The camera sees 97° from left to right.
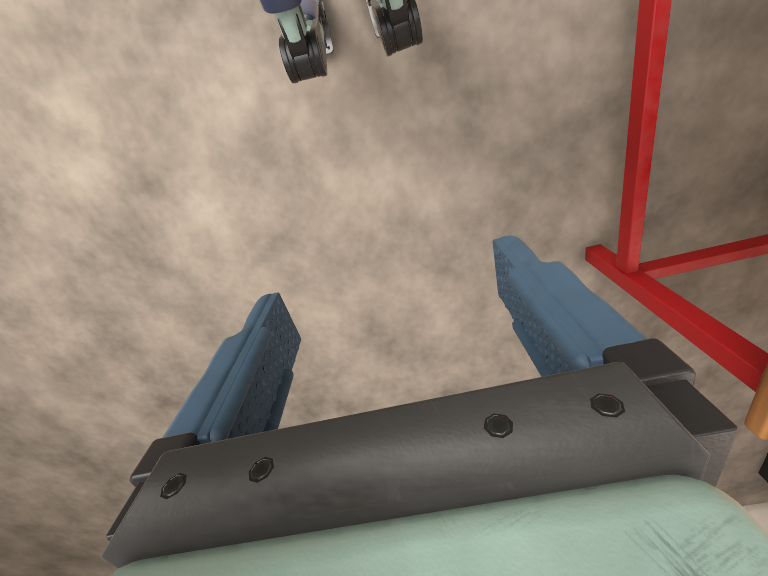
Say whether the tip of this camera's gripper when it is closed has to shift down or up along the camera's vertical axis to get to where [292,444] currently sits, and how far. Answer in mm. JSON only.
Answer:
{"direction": "down", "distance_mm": 28}

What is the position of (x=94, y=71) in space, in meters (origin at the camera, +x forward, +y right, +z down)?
(1.037, -0.888, -0.664)

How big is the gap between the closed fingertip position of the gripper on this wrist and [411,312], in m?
1.354

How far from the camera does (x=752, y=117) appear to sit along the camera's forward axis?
1140 millimetres

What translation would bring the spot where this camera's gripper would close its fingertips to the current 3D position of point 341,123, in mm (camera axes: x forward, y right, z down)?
(969, -144, -548)

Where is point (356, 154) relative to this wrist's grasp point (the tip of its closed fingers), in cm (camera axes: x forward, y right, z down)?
(101.7, -9.8, -46.4)

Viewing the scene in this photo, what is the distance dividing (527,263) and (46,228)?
1.771 metres

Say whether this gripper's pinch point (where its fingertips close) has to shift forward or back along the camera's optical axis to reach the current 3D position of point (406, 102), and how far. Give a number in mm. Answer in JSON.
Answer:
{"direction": "forward", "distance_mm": 943}

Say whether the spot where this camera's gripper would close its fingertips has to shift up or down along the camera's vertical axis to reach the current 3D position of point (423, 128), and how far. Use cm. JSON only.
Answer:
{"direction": "up", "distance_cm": 53.7}

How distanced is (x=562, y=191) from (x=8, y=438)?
3.013m

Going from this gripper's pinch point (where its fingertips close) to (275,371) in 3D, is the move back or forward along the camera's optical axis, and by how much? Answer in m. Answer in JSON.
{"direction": "back", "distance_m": 0.024}

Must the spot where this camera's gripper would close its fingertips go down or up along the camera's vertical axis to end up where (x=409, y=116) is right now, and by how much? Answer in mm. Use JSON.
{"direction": "up", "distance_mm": 568}

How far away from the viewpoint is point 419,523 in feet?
0.157

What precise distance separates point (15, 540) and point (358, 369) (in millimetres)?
2897

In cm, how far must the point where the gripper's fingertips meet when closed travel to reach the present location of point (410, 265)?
123.9

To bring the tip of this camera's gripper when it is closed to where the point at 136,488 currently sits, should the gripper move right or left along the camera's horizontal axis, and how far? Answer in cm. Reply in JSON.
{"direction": "left", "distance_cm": 6.0}

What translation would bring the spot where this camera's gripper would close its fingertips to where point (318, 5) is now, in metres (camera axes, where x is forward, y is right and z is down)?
(0.743, -0.176, -0.751)

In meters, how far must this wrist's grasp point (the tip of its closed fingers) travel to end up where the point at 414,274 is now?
1.259

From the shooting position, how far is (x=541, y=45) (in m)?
1.029

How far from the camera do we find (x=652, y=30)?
2.697 ft
